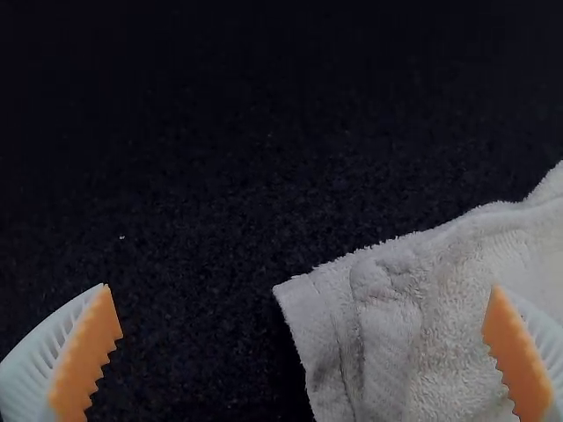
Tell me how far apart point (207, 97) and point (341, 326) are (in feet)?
0.49

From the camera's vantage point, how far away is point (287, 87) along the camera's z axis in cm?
25.3

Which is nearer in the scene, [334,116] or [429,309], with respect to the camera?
[429,309]

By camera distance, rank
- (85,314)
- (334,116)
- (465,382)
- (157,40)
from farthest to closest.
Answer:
(157,40) > (334,116) > (465,382) > (85,314)

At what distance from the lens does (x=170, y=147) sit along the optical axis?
0.23 meters

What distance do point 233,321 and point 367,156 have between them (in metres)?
0.10

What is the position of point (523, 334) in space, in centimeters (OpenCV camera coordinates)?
(4.6, 2.5, 9.2)

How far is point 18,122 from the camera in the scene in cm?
22.8

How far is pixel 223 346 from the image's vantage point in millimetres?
178

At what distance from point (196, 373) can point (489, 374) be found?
10.6cm

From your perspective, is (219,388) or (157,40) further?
(157,40)

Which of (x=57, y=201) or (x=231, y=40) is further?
(x=231, y=40)

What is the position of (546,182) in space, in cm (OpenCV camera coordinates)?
(11.2, -1.7, 20.1)

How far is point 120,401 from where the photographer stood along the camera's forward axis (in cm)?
16.1

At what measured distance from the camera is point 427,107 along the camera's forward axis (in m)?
0.26

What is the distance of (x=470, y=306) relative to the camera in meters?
0.14

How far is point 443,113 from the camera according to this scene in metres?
0.26

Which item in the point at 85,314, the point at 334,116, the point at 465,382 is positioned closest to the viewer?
the point at 85,314

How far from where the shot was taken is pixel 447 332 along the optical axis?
0.14 meters

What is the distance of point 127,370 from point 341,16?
25.0 cm

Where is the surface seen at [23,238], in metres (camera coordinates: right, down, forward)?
(-0.134, 0.009, 0.191)

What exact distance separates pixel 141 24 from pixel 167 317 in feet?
0.66
